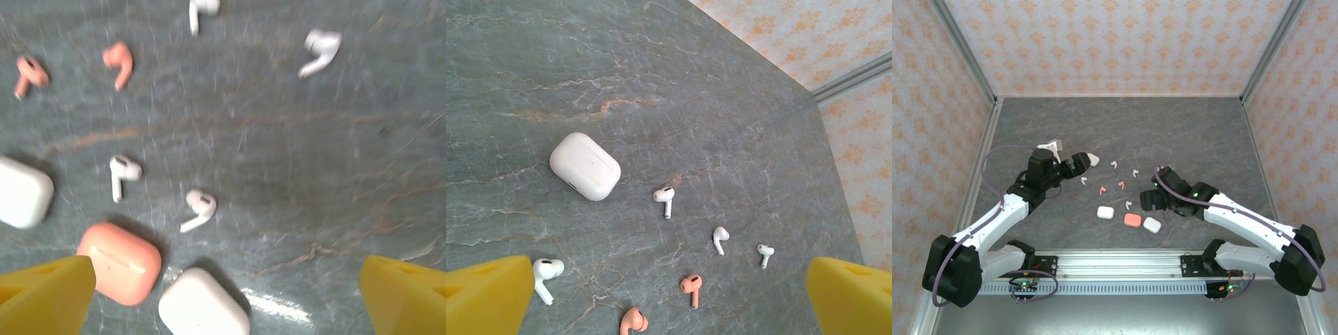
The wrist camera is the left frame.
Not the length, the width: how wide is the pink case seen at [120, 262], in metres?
Roughly 0.059 m.
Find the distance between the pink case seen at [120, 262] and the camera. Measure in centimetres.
Roughly 18.2 cm.
